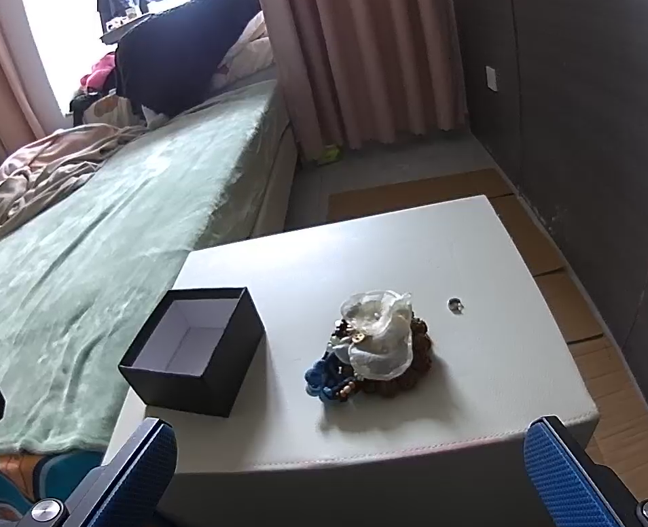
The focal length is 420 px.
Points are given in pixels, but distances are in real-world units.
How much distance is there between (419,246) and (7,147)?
2479 mm

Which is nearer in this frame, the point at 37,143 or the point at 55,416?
the point at 55,416

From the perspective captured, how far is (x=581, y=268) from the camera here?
3.099 feet

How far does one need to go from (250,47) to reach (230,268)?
62.38 inches

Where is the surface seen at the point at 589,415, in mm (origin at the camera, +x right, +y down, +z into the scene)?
(199, 111, 253)

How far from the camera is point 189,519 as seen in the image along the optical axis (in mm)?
384

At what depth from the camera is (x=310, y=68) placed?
5.539 feet

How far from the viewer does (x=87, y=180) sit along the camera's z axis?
1.309 metres

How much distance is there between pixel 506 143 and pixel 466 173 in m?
0.214

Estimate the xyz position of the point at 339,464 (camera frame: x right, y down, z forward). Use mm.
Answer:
(10, 150, 288)

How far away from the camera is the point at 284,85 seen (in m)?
1.679

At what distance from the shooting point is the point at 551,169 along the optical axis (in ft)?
3.431

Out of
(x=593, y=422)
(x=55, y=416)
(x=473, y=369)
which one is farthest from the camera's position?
(x=55, y=416)

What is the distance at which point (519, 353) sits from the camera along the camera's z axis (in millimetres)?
325

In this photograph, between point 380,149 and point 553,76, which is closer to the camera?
point 553,76

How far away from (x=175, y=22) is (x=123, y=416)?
1728mm

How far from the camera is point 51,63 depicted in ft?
5.854

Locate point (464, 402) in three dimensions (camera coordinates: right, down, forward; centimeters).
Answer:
(11.1, 10.8, 30.5)

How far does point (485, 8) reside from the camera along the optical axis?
3.969 ft

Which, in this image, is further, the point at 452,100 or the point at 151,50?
the point at 452,100

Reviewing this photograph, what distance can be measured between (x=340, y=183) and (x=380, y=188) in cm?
19.6

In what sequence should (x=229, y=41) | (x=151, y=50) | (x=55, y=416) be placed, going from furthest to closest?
(x=229, y=41) → (x=151, y=50) → (x=55, y=416)

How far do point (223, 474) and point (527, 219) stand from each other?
122.8 cm
